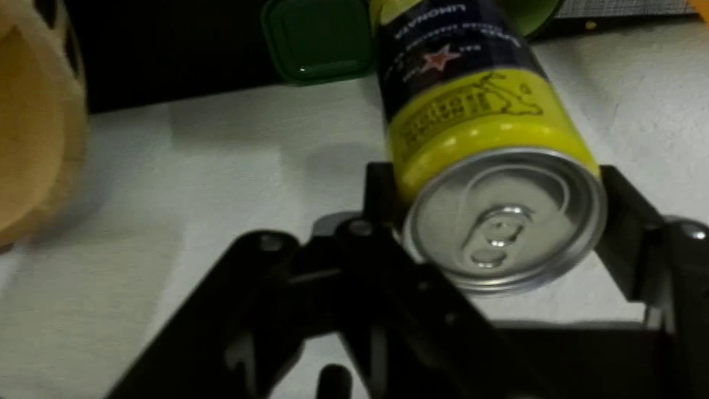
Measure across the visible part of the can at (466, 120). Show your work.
Actual span ≈ 4.8 cm
Opposite edges: (387, 132), (561, 106)
Span in the image = √((561 - 387)² + (132 - 106)²) = 176 px
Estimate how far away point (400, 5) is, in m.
0.20
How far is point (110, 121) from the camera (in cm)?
49.9
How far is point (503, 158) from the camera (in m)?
0.14
